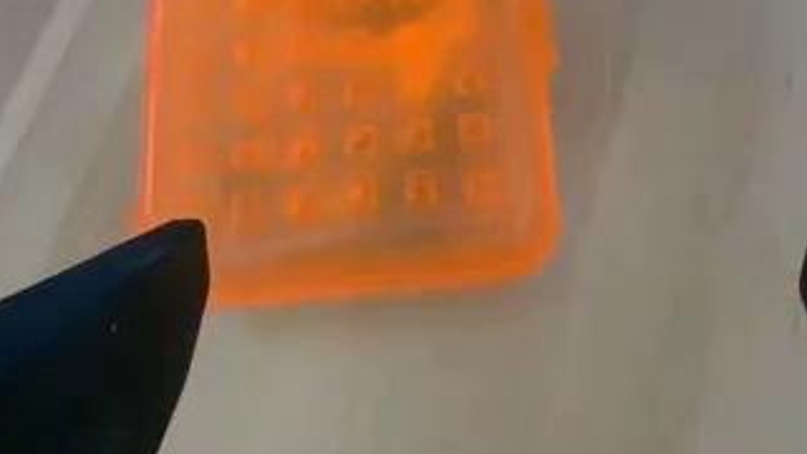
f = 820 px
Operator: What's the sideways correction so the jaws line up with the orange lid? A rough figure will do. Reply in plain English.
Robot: That's 0.04m to the left.
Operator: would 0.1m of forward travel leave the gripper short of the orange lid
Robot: Yes
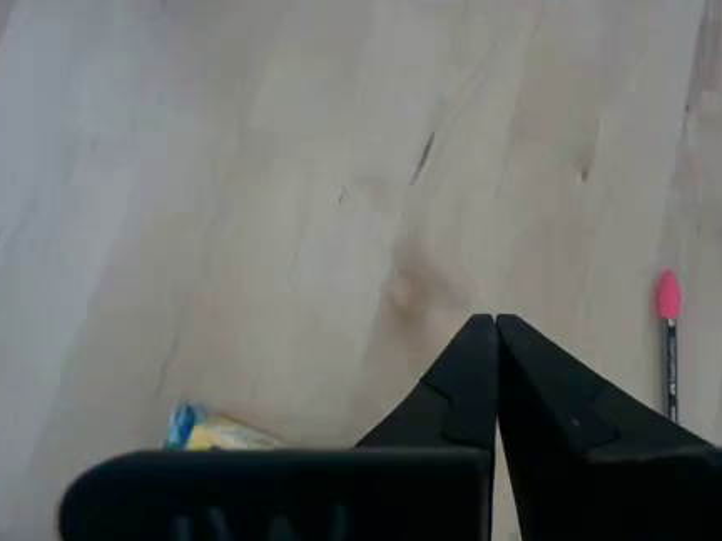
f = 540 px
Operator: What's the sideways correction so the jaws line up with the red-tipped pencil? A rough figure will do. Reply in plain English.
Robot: That's 0.11m to the right.
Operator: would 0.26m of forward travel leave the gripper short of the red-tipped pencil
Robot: No
